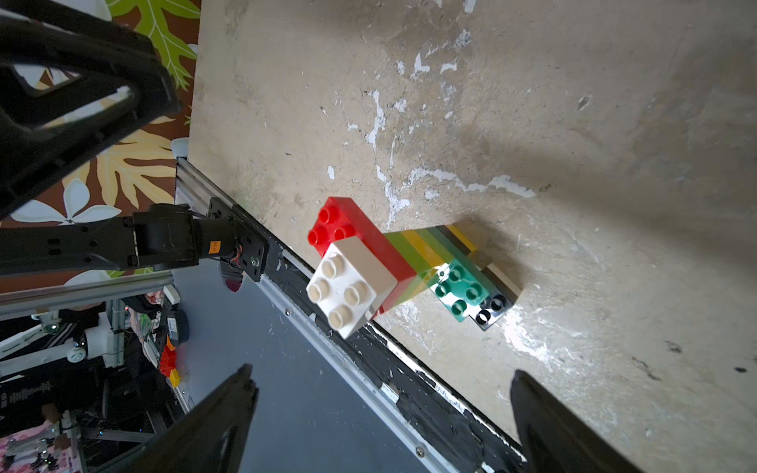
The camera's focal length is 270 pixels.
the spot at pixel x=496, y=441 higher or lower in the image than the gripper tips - lower
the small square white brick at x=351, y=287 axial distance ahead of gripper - 0.03 m
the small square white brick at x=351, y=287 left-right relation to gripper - left
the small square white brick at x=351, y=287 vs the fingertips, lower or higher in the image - higher
